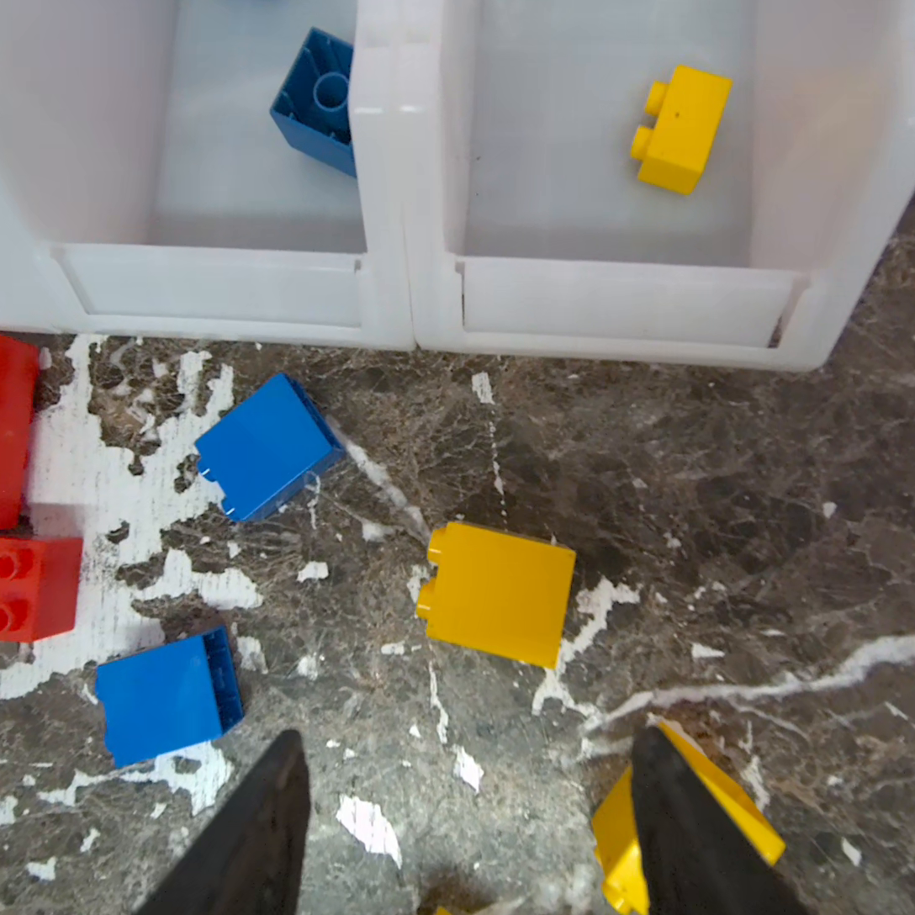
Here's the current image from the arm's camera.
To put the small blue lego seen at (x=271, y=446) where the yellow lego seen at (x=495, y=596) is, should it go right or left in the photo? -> Right
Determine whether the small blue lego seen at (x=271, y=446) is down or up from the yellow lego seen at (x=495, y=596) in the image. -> Up
